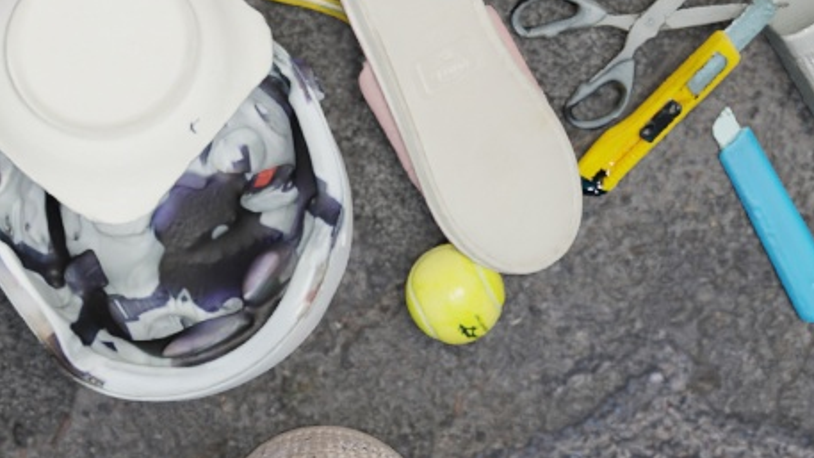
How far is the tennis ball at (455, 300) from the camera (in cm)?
108.0
